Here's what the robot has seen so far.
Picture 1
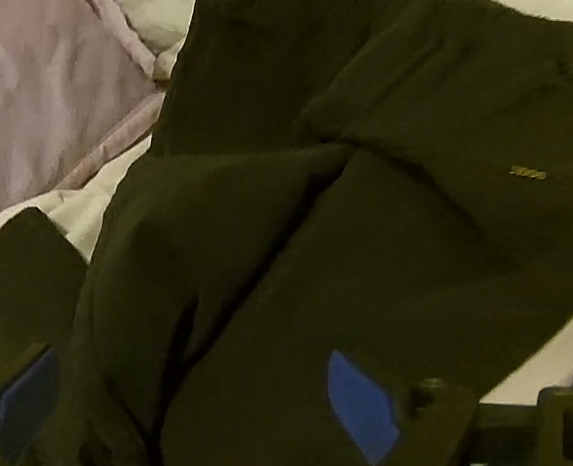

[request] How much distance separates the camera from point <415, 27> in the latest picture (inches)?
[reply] 18.0 inches
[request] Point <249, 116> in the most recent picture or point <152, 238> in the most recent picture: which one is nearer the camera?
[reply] point <152, 238> in the most recent picture
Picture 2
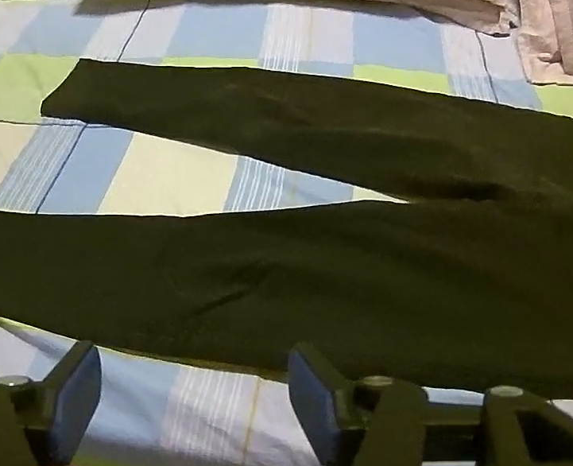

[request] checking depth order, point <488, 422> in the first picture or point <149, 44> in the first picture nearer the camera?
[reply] point <488, 422> in the first picture
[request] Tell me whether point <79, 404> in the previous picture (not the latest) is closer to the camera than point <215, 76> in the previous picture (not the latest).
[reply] yes
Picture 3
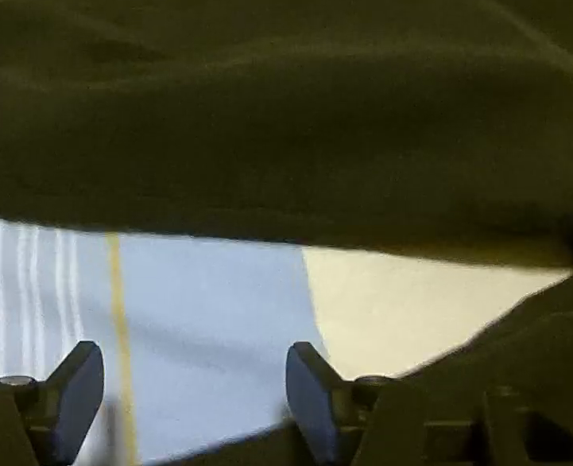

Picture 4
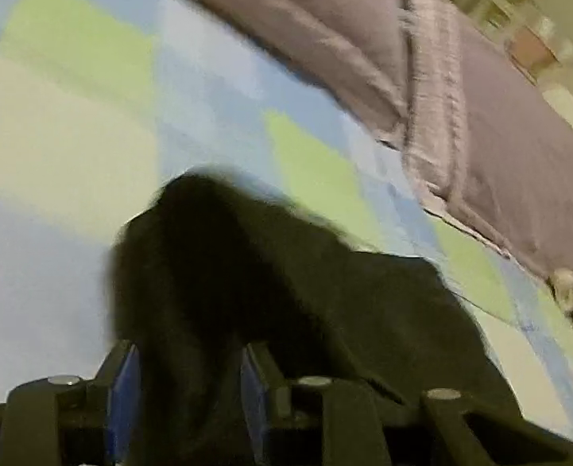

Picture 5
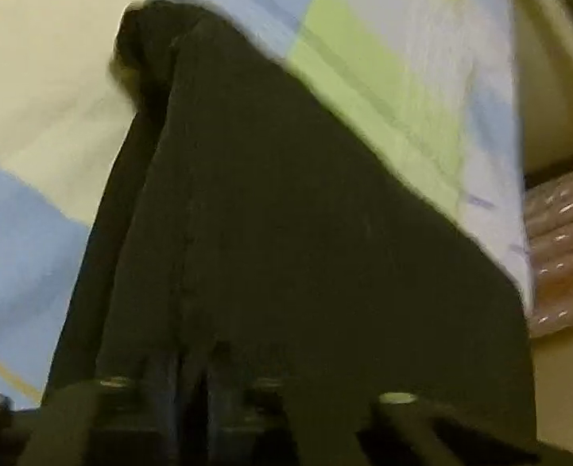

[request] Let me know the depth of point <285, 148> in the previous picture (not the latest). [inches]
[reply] 24.5 inches
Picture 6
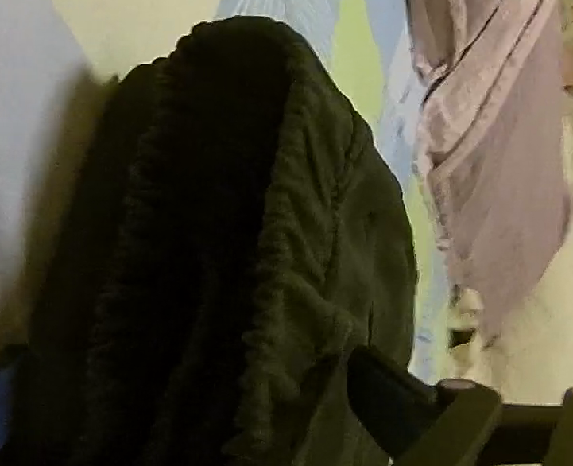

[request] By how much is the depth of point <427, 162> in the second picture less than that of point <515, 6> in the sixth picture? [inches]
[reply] 4.7 inches
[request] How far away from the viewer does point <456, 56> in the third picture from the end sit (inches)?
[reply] 37.8 inches
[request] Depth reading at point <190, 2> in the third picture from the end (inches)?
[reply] 28.6 inches
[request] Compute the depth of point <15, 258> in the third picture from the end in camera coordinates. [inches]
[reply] 10.5 inches
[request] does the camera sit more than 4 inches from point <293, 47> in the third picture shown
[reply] yes
